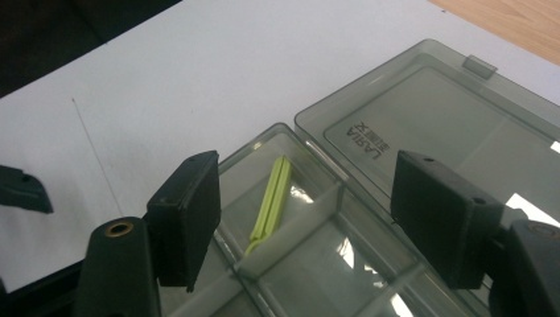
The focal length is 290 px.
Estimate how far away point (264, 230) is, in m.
0.160
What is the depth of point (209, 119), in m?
0.221
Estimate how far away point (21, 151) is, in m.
0.234
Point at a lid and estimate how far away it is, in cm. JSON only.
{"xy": [436, 124], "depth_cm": 19.0}
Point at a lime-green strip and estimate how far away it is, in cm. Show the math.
Pixel: (268, 206)
Endpoints: (262, 204), (282, 210)
Apparent size = √((282 − 262)² + (210 − 204)²) = 21 px
Physical size ≈ 1.2 cm
Depth = focal length × physical size ÷ apparent size = 290 × 1.2 ÷ 21 = 16.6 cm
